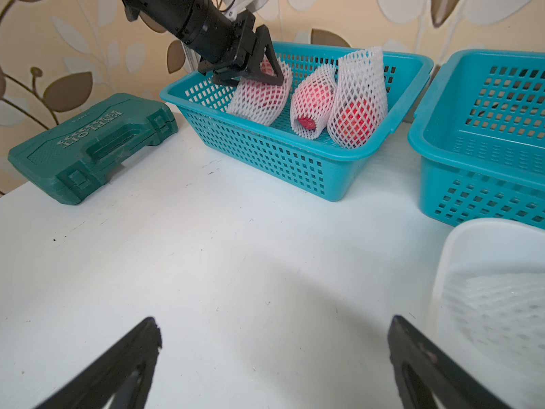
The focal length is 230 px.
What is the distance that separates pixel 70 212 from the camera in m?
0.363

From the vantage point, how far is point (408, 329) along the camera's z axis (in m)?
0.088

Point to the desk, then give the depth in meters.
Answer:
[220, 247], 0.286 meters

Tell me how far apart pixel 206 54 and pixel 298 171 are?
0.196 m

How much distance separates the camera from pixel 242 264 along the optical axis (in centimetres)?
26.7

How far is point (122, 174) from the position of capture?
413 millimetres

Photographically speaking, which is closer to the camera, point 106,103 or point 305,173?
point 305,173

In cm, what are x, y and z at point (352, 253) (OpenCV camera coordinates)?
(8.9, 5.1, 25.9)

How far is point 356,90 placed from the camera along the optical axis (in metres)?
0.319

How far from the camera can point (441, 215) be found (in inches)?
10.32

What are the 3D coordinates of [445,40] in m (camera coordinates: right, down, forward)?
(0.263, -0.234, 0.349)

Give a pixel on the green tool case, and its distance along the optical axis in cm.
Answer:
(93, 141), 39.2 cm

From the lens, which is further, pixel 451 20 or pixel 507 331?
pixel 451 20

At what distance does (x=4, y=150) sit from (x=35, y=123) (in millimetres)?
72

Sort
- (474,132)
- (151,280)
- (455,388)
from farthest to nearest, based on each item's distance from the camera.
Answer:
(474,132)
(151,280)
(455,388)

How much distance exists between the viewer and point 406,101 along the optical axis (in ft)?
0.865

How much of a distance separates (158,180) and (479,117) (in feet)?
1.707

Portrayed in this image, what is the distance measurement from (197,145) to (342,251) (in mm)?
330

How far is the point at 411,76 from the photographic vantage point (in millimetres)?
344
